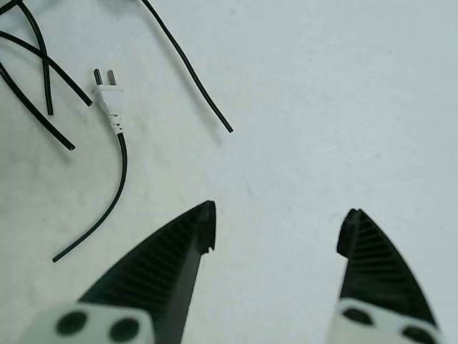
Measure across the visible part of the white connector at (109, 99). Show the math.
Physical size ≈ 2.1 cm
Edges: (100, 105), (122, 93)
Size in pixels = √((122 - 100)² + (105 - 93)²) = 25 px
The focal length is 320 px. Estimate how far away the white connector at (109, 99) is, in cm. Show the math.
Depth = focal length × physical size / size in pixels = 320 × 2.1 / 25 = 26.9 cm
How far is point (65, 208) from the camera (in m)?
0.28
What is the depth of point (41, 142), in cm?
27.1
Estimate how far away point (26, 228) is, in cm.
27.1
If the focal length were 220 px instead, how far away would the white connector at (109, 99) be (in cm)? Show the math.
Depth = focal length × physical size / size in pixels = 220 × 2.1 / 25 = 18.5 cm
